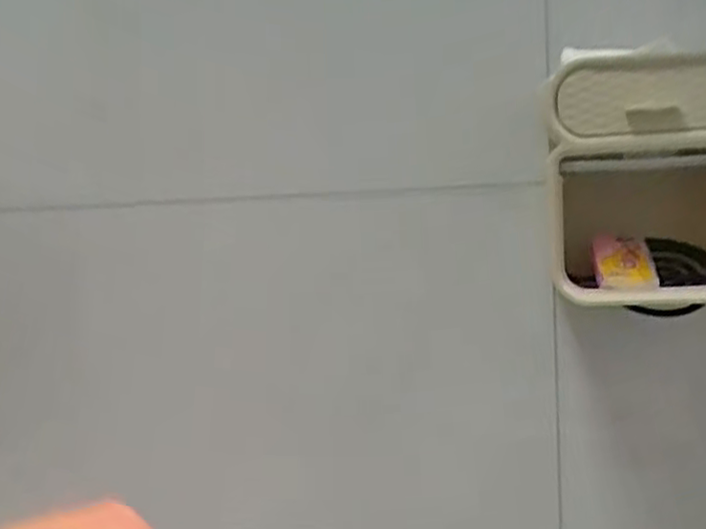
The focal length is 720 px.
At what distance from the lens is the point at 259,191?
783mm

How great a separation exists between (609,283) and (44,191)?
27.43 inches

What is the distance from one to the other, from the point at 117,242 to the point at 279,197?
0.266 metres

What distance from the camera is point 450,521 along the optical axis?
0.832m

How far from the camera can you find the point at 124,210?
894 mm

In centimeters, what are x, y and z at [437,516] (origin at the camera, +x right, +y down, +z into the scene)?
(9.8, 29.2, 83.4)

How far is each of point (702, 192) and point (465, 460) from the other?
1.313ft

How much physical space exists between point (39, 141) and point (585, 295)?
0.648 meters

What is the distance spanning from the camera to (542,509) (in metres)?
0.812

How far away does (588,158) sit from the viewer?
2.054 ft

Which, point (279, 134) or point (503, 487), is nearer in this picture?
point (279, 134)

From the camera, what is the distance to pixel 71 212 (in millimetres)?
934

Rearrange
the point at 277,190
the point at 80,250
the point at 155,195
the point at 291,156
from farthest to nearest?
the point at 80,250 > the point at 155,195 > the point at 277,190 > the point at 291,156

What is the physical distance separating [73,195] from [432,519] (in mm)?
598

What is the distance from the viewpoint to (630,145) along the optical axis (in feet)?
2.025

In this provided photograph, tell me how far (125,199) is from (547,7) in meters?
0.540

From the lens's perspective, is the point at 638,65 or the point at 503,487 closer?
the point at 638,65

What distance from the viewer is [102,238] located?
932 millimetres

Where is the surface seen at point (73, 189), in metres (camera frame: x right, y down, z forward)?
(-0.352, -0.094, 0.918)

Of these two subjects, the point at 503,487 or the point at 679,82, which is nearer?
the point at 679,82

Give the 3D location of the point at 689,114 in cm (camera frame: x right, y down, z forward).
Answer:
(28.6, -12.8, 60.4)

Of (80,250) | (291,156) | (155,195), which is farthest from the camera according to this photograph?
(80,250)

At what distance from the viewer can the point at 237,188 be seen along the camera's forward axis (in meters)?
0.778
